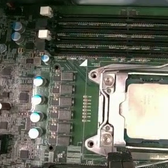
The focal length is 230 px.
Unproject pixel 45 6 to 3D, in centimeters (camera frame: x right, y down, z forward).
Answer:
(-3.1, -6.3, 19.0)

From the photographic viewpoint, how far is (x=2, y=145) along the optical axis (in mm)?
191

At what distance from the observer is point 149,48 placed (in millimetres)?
193

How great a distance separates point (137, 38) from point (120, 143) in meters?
0.086

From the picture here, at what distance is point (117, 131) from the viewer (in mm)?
182

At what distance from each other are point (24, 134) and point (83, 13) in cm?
11.4

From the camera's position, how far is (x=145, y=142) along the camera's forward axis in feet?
0.602

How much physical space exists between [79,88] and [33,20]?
0.074 m

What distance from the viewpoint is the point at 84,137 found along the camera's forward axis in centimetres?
19.2

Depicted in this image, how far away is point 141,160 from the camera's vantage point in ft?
0.599

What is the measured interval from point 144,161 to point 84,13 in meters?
0.133

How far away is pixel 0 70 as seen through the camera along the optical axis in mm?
207

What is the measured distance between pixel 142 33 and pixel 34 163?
0.453 ft

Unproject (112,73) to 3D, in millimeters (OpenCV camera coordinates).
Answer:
(24, -9, 192)

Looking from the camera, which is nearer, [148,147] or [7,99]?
[148,147]

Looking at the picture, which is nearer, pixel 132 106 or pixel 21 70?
pixel 132 106

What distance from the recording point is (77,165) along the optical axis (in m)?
0.188

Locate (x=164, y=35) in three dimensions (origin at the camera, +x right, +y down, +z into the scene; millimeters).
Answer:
(68, -41, 192)

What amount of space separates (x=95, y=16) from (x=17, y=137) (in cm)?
12.0

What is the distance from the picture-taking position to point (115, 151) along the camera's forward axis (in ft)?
0.605
